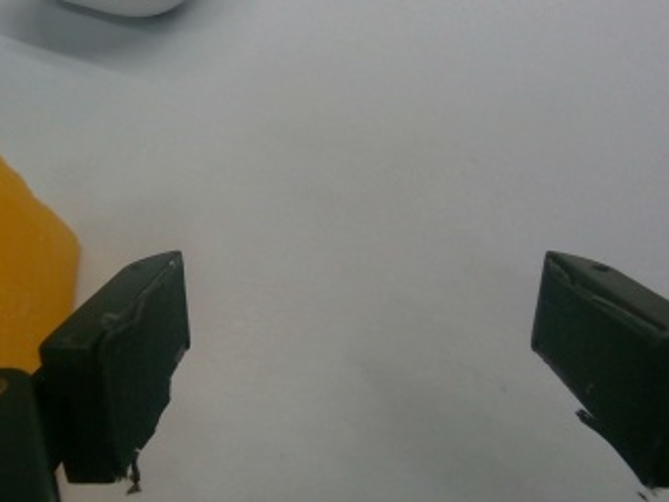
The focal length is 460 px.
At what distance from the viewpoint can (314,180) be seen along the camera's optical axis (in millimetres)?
196

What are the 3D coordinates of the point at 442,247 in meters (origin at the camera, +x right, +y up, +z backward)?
(0.041, 0.001, -0.177)

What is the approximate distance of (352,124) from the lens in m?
0.21

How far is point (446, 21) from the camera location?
9.58 inches

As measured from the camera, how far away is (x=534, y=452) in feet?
0.46

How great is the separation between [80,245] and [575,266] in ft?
0.59

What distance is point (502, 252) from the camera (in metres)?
0.17

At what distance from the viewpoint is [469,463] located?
141 millimetres

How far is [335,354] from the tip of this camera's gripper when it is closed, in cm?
5.5

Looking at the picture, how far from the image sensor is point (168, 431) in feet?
0.49

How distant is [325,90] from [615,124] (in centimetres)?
13.2

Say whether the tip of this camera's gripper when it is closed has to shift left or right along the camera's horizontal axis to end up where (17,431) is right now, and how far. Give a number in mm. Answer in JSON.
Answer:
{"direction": "left", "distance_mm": 43}

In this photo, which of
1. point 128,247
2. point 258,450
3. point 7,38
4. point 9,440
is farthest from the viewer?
point 7,38

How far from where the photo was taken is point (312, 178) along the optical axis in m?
0.20

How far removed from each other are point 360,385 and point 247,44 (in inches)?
7.43

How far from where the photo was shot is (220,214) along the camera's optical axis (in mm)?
190

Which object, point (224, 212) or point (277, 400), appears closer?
point (277, 400)

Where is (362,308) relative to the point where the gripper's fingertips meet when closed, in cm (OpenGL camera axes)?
(0.5, -1.5, -5.4)

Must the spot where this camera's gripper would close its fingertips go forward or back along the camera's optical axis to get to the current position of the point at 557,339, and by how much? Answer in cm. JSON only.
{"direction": "back", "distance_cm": 2.4}

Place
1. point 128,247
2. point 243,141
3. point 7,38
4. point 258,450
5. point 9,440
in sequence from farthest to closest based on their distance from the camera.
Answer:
point 7,38 > point 243,141 > point 128,247 > point 258,450 > point 9,440

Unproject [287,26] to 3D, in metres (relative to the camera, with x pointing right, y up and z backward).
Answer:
(-0.026, 0.124, -0.249)

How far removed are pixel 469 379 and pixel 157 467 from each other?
10.6 centimetres

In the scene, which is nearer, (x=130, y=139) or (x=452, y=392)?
(x=452, y=392)

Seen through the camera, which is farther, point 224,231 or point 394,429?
point 224,231

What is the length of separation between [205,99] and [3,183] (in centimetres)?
10.9

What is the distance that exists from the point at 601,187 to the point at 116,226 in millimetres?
201

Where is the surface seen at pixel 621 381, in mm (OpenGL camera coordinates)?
(46, -21, -73)
